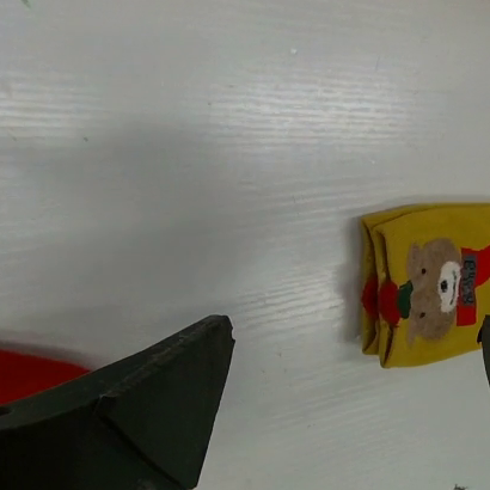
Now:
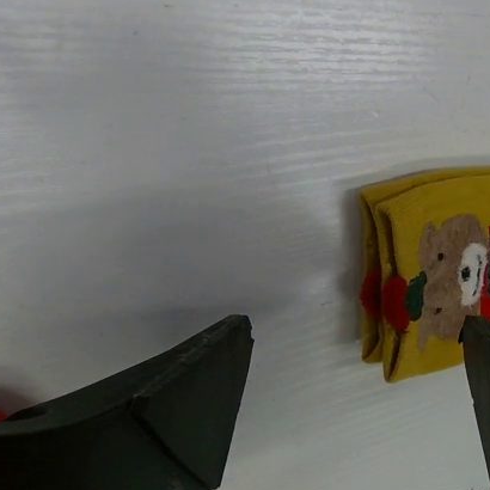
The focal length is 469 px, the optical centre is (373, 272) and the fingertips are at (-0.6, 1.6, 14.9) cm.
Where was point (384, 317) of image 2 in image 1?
[380, 315]
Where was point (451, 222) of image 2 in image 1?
[431, 244]
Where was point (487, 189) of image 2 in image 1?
[458, 219]
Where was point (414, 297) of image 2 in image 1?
[403, 300]
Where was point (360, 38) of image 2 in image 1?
[362, 108]
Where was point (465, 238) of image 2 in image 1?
[442, 257]
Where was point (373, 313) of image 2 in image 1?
[371, 313]
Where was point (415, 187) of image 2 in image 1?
[403, 215]
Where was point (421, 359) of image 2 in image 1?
[409, 353]
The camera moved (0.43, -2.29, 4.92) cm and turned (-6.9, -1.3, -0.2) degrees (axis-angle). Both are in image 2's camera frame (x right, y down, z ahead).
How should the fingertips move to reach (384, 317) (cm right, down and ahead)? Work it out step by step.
Match in image 1: (380, 315)
Lens distortion: small
Corrected for the turn = (380, 315) rotated by (6.9, 1.3, 0.2) degrees = (391, 258)
Disparity in y = 258 - 317 = -59 px
Pixels from centre = 258 - 272 = -14 px
Depth = (focal length * move down - pixels from centre * move ahead) / disparity = (469 * (-2.29) - (-14) * 4.92) / (-59) = (-1074.01 - (-68.88)) / (-59) = -1005.13 / (-59) = 17.0 cm
Right of the camera = (x - centre x) * depth / focal length = (384 - 373) * 17.0 / 469 = 0.4 cm
Down from the camera = (y - centre y) * depth / focal length = (317 - 272) * 17.0 / 469 = 1.6 cm
Offset = (right, down, depth) - fingertips = (0.4, 1.6, 17.0) - (-0.6, 1.6, 14.9) = (1.0, 0.0, 2.1) cm
If I closed now, would that point be between the fingertips? maybe
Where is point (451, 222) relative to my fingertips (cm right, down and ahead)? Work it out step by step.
Match in image 1: (431, 244)
Lens distortion: small
Corrected for the turn = (431, 244) rotated by (6.9, 1.3, 0.2) degrees = (443, 187)
Disparity in y = 187 - 222 = -35 px
Pixels from centre = 187 - 272 = -85 px
Depth = (focal length * move down - pixels from centre * move ahead) / disparity = (469 * (-2.29) - (-85) * 4.92) / (-35) = (-1074.01 - (-418.2)) / (-35) = -655.81 / (-35) = 18.7 cm
Right of the camera = (x - centre x) * depth / focal length = (451 - 373) * 18.7 / 469 = 3.1 cm
Down from the camera = (y - centre y) * depth / focal length = (222 - 272) * 18.7 / 469 = -2.0 cm
Offset = (right, down, depth) - fingertips = (3.1, -2.0, 18.7) - (-0.6, 1.6, 14.9) = (3.7, -3.6, 3.8) cm
If I closed now, would that point be between the fingertips? no
